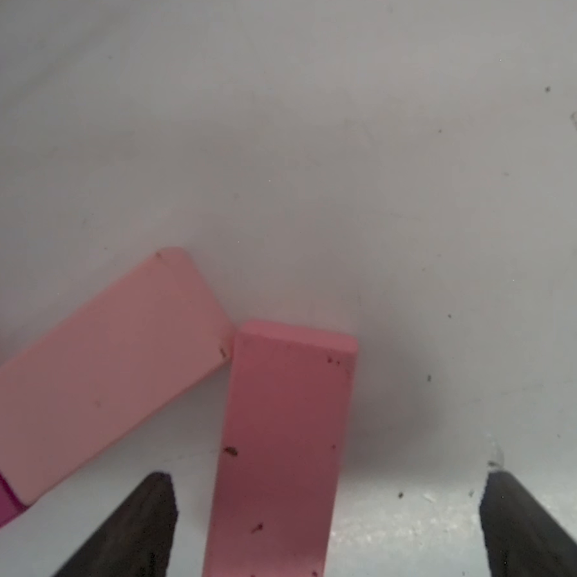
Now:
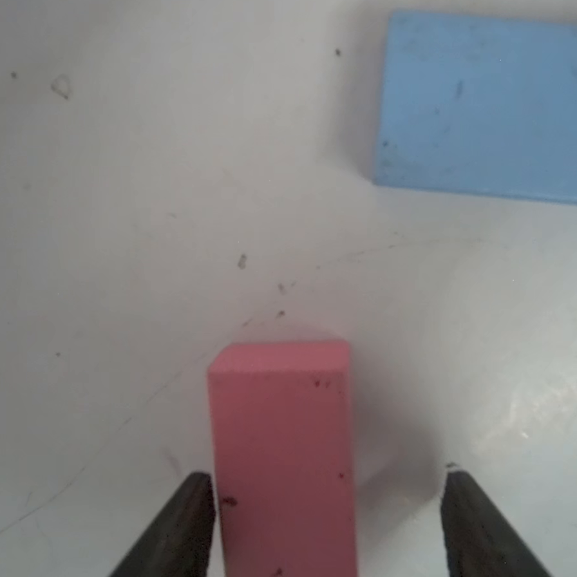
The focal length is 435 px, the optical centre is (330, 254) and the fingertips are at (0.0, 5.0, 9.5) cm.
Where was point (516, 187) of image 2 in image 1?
out of view
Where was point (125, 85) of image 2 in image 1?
out of view
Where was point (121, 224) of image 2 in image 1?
[562, 247]
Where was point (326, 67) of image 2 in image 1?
out of view
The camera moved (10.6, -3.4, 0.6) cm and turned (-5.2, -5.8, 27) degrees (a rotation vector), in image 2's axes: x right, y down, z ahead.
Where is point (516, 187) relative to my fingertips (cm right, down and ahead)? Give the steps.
Match in image 1: out of view, so can't triangulate
Depth ≈ 7.6 cm
Right of the camera = (x − centre x) × depth / focal length = (516 − 330) × 7.6 / 435 = 3.2 cm
Down from the camera = (y − centre y) × depth / focal length = (187 − 254) × 7.6 / 435 = -1.2 cm
Offset = (right, down, depth) − fingertips = (3.2, -1.2, 7.6) − (0.0, 5.0, 9.5) = (3.2, -6.2, -1.9) cm
Would the fingertips close on that exact spot? no
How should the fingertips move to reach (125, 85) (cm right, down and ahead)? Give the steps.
Match in image 1: out of view, so can't triangulate
Depth ≈ 9.1 cm
Right of the camera ≈ -4.3 cm
Down from the camera ≈ -3.3 cm
Offset = (right, down, depth) − fingertips = (-4.3, -3.3, 9.1) − (0.0, 5.0, 9.5) = (-4.3, -8.3, -0.4) cm
Would the fingertips close on that exact spot? no
